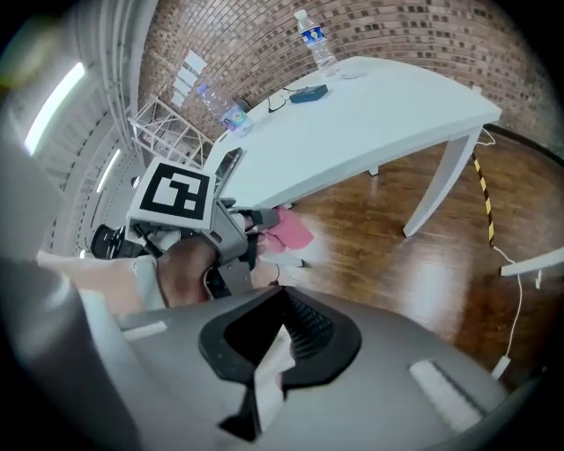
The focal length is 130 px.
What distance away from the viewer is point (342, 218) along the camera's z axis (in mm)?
875

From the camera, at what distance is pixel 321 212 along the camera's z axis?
98.1 centimetres

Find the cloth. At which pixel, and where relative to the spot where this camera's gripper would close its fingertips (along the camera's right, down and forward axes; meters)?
(288, 232), offset (0.012, -0.034, 0.121)

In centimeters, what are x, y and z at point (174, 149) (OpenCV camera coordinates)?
(-224.8, -145.2, 200.6)

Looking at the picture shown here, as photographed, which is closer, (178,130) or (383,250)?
(383,250)

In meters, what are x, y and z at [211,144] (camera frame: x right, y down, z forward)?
(-1.531, -1.588, 2.325)

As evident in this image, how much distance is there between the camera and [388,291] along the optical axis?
570mm

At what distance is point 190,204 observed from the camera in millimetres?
93

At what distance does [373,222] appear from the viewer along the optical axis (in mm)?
754

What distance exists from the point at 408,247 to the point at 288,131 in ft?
2.776

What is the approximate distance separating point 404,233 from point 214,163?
3.279ft

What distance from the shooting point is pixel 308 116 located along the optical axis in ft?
0.758

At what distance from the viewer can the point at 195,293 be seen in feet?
0.314

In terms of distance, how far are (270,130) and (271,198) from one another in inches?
8.11

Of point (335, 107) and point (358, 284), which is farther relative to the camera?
point (358, 284)

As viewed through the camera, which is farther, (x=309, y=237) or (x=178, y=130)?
(x=178, y=130)

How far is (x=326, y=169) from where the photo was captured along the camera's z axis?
164 mm

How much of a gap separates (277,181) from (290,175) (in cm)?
2.4
